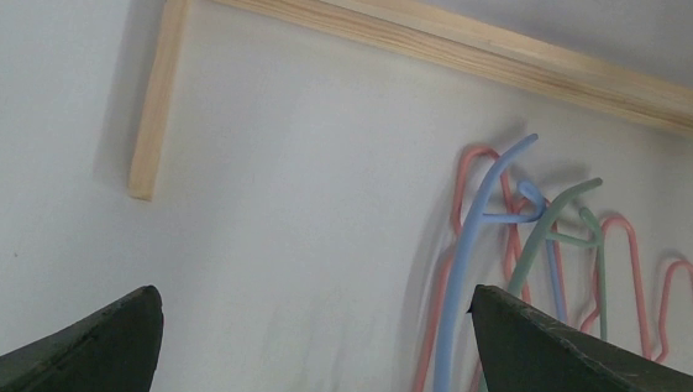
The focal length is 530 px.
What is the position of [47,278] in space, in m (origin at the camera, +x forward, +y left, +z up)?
(0.272, 0.159, -0.044)

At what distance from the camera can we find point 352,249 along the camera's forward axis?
33.4 cm

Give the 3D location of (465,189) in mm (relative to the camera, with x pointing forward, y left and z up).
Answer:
(372, -81, 4)

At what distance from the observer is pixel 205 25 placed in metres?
0.335

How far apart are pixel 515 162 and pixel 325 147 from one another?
0.145 meters

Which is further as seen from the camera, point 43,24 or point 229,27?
point 229,27

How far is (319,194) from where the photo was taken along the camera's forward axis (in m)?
0.335

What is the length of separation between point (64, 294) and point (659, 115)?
44.1cm

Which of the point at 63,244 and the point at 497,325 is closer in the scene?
the point at 497,325

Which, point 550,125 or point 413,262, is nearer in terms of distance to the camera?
point 413,262

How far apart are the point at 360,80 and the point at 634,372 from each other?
299 mm

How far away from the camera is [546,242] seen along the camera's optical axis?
0.386 metres

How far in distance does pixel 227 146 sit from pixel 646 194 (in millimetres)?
327

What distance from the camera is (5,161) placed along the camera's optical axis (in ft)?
0.914

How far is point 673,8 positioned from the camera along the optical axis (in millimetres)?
488

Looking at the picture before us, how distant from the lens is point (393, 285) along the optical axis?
0.338 meters

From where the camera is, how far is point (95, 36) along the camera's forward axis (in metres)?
0.311
